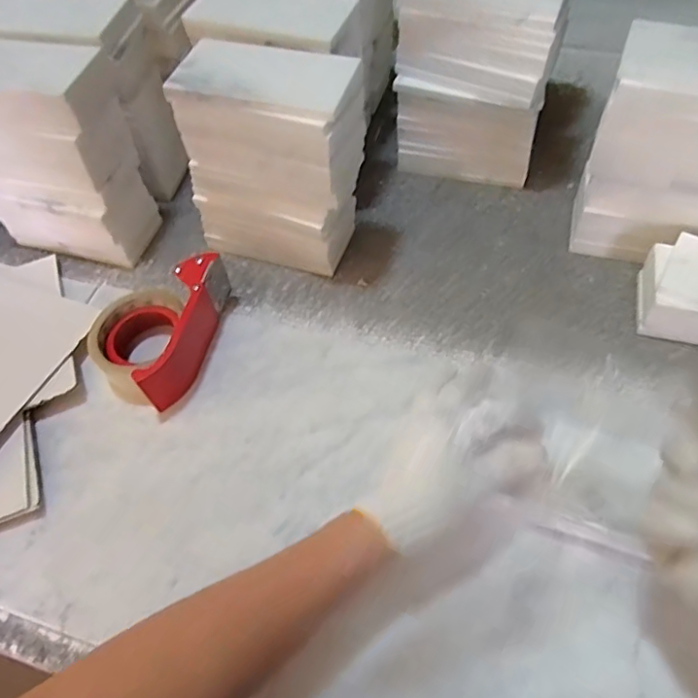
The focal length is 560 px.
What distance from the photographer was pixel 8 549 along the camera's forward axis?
45.0cm

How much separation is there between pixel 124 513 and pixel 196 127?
1.103 feet

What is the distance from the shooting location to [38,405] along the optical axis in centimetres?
50.8

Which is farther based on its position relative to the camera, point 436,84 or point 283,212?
point 436,84

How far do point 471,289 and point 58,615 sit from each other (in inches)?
18.38

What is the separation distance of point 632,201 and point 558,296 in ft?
0.363

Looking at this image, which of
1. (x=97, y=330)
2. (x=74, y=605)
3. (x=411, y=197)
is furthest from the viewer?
(x=411, y=197)

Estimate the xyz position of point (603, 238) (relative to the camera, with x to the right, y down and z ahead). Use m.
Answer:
(0.262, -0.114, 0.578)

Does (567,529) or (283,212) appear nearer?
(567,529)

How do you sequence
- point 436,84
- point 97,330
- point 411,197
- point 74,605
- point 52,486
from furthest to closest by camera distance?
1. point 411,197
2. point 436,84
3. point 97,330
4. point 52,486
5. point 74,605

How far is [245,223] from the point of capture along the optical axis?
57.7 cm

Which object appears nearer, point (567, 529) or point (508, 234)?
point (567, 529)

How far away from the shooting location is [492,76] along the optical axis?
0.568 m

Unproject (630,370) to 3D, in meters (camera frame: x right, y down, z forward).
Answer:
(0.263, 0.020, 0.523)

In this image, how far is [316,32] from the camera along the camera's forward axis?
0.522m

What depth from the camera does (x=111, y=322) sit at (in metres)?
0.525

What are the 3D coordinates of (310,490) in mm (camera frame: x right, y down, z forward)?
(-32, 117, 462)

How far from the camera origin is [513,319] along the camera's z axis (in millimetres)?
562

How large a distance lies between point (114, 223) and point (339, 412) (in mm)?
310

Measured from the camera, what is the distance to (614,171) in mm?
519

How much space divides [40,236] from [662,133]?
24.67 inches

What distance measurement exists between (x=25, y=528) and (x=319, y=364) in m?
0.281

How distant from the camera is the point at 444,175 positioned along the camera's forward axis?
0.684 metres
